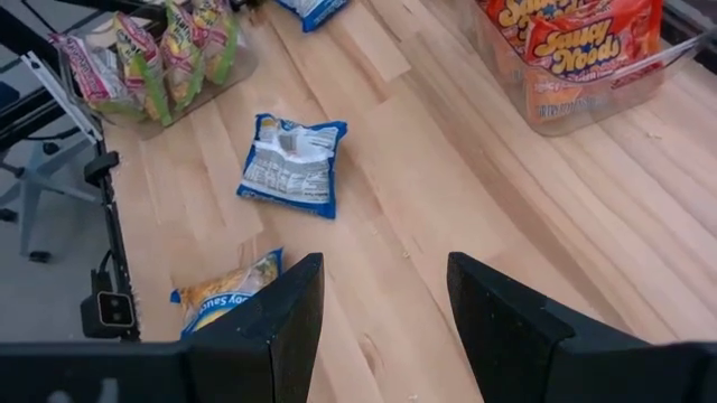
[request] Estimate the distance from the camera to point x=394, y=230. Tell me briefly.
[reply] Close to 16.3 inches.
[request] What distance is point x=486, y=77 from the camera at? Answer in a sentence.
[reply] The depth is 18.2 inches.
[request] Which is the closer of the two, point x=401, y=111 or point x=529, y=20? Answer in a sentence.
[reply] Point x=529, y=20 is nearer.
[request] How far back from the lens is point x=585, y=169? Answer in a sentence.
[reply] I'd estimate 15.4 inches.
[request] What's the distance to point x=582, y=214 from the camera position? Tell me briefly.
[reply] 14.8 inches, roughly.
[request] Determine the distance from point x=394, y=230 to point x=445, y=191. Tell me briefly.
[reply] Just about 2.9 inches.
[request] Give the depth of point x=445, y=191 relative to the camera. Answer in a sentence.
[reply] It's about 16.5 inches away.
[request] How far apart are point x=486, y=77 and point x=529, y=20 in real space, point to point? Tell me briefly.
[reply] About 3.5 inches.
